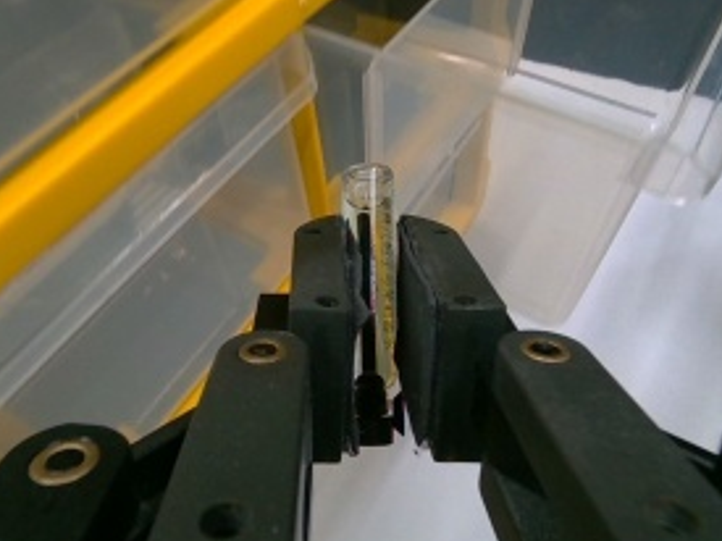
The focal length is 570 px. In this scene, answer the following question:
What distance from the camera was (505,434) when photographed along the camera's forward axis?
0.076m

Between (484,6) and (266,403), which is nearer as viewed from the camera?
(266,403)

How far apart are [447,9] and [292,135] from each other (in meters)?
0.059

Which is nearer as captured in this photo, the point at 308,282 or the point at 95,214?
the point at 308,282

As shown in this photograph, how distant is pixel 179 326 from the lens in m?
0.168

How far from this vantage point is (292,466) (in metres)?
0.055

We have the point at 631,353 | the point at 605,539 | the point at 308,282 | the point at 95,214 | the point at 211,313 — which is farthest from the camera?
the point at 631,353

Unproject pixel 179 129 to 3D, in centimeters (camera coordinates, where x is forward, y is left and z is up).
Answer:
(11.6, 3.8, 2.9)

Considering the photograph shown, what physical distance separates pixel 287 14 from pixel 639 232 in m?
0.291

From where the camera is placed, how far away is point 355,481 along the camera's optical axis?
0.895 ft

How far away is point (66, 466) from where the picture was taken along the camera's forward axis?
61 millimetres

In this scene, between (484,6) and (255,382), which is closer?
(255,382)

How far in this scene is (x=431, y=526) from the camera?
0.851ft

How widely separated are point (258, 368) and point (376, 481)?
0.223m

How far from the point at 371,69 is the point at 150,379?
0.352 feet

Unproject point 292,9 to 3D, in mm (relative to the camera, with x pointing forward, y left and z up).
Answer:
(133, 16, 62)

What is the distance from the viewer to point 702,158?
117mm

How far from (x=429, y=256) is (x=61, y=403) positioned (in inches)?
4.09

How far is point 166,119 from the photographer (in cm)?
11.2

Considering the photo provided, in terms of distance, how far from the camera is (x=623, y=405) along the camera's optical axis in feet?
0.212

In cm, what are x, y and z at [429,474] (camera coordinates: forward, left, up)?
(27.4, -3.2, -9.7)

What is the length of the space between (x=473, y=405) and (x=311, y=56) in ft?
0.351

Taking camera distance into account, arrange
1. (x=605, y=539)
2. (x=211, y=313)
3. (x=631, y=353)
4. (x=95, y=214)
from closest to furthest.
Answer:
(x=605, y=539) < (x=95, y=214) < (x=211, y=313) < (x=631, y=353)
